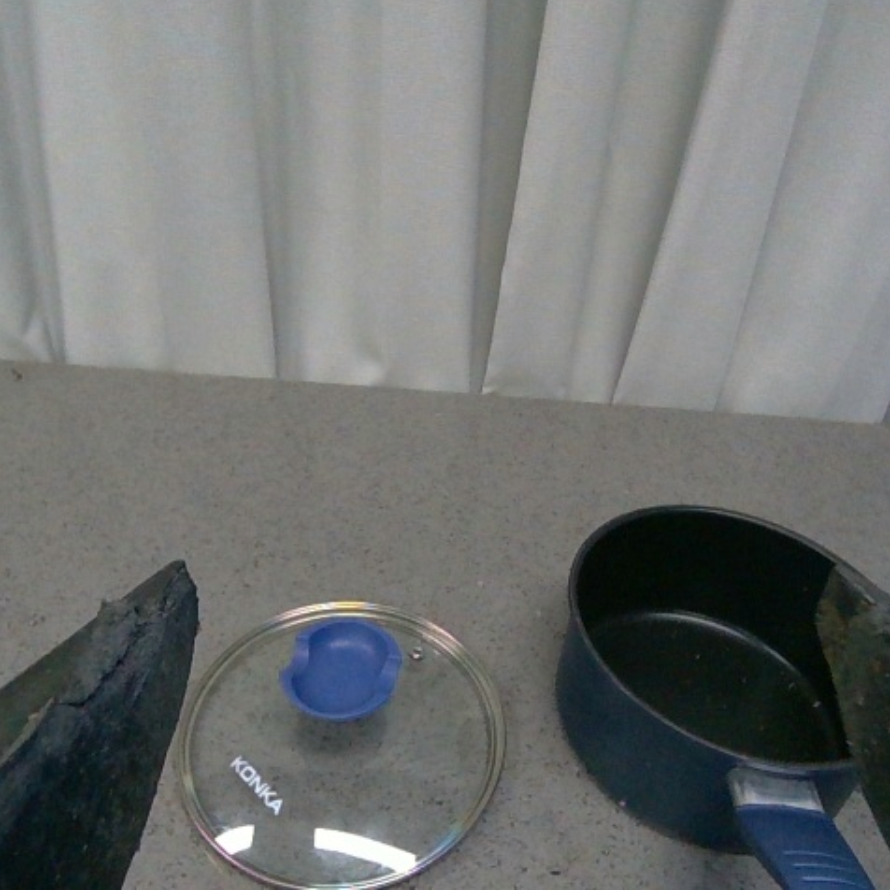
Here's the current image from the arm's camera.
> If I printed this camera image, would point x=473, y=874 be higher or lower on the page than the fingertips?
lower
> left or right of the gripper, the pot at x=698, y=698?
right
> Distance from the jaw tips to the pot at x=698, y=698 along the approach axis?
~218 millimeters
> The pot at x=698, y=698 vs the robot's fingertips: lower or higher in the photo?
lower
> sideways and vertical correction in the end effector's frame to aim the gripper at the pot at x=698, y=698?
142 millimeters right / 266 millimeters down
